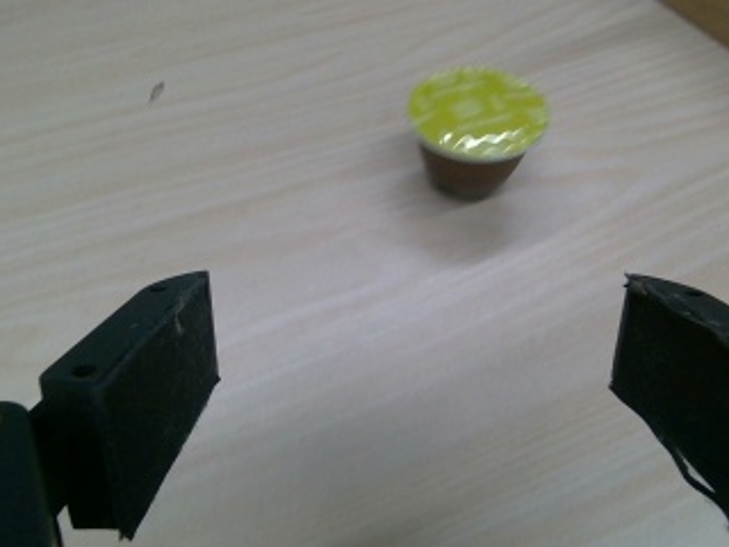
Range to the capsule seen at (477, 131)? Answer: About 17.8 cm.
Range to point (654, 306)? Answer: About 8.4 cm.
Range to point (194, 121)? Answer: About 24.5 cm.
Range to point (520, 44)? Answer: About 27.4 cm.
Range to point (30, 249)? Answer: About 20.2 cm.
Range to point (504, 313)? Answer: About 17.9 cm.
